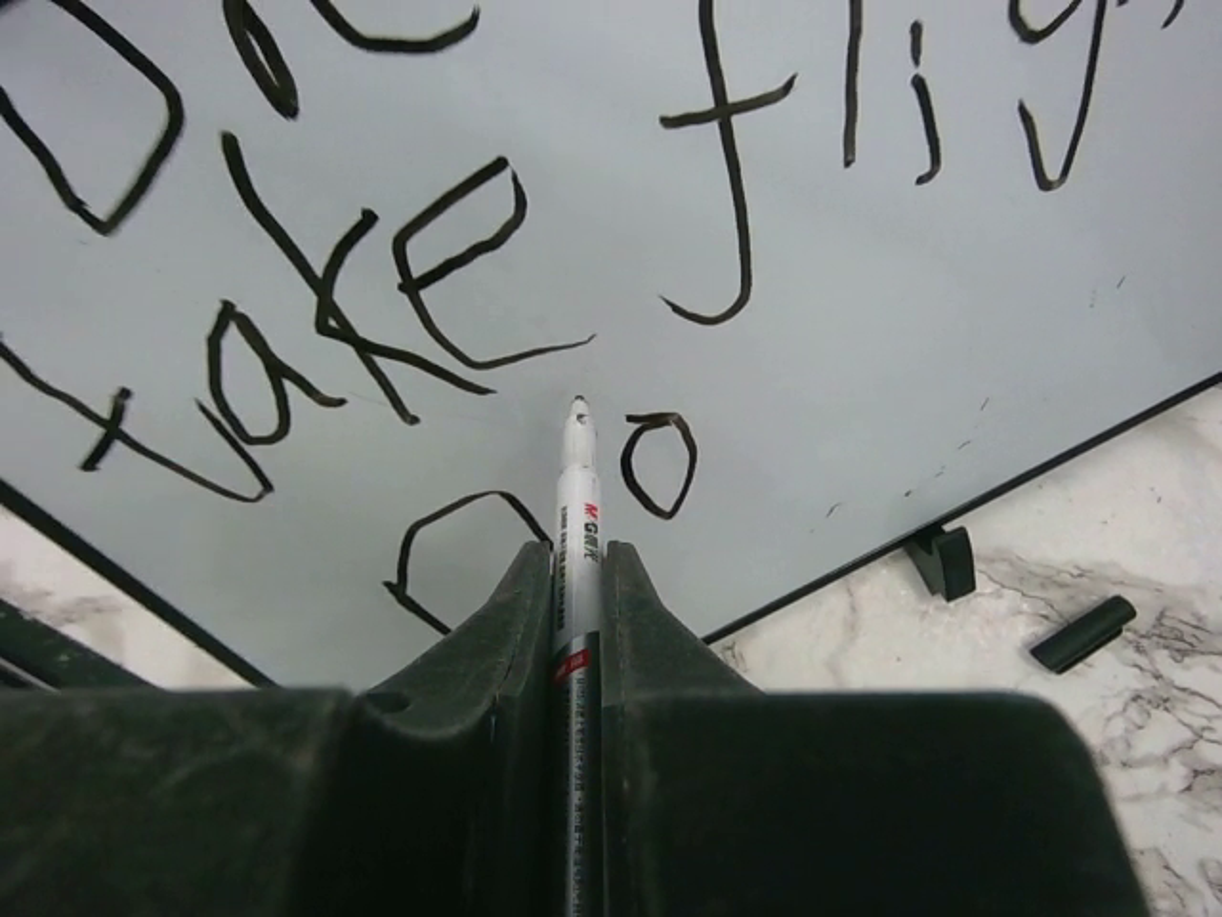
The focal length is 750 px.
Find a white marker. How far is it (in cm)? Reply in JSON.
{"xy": [579, 545], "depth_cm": 14.2}
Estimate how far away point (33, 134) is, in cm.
14.1
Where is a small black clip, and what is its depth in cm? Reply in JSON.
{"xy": [940, 553], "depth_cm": 28.1}
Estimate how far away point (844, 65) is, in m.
0.18
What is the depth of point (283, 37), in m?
0.14
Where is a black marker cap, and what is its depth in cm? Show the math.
Pixel: (1096, 629)
Edges: (1041, 664), (1131, 604)
Span in the image = √((1131 - 1041)² + (664 - 604)²) = 108 px
Physical span ≈ 4.3 cm
Depth = focal length · physical span / span in the image = 750 · 4.3 / 108 = 29.9 cm
